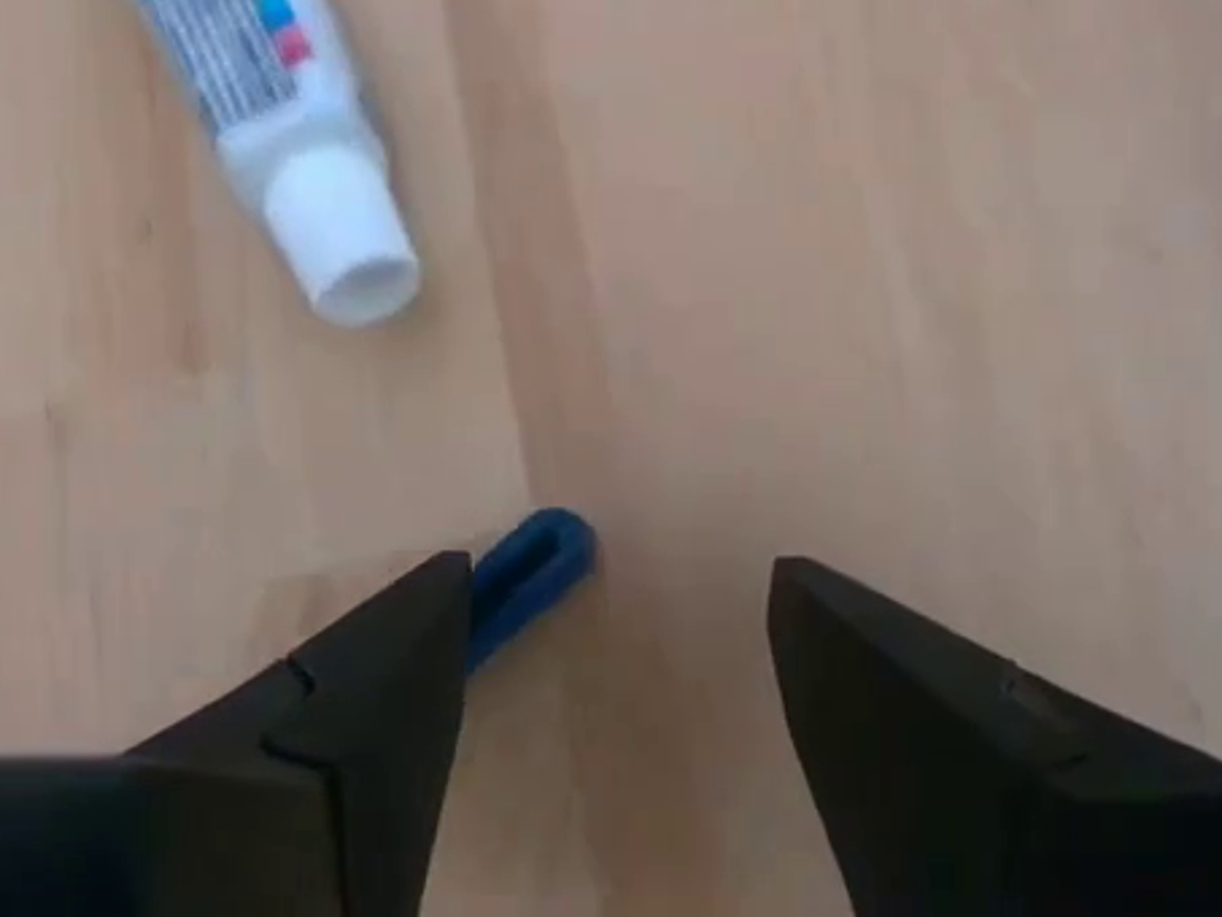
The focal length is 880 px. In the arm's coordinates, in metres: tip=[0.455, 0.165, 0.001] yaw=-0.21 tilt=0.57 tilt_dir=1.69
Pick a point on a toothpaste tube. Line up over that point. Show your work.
Toothpaste tube: at (263, 109)
Going straight down, the gripper lands at: (643, 583)
Gap right in the picture ≈ -0.048 m
Gap up in the picture ≈ 0.061 m
Picture right, in the arm's axes = (cos(yaw), sin(yaw)) = (cos(-0.21), sin(-0.21)) = (0.978, -0.208)
Picture up, in the arm's axes = (-sin(yaw), cos(yaw)) = (0.208, 0.978)
Move = gap right × picture right + gap up × picture up = -0.048 × (0.978, -0.208) + 0.061 × (0.208, 0.978) = (-0.034, 0.070) m
New position = tip + move = (0.455, 0.165) + (-0.034, 0.070) = (0.421, 0.235) m
Distance to move = √((-0.034)² + 0.070²) = 0.078 m
Already lined up (within 0.02 m)? 0.078 ≥ 0.02, so no
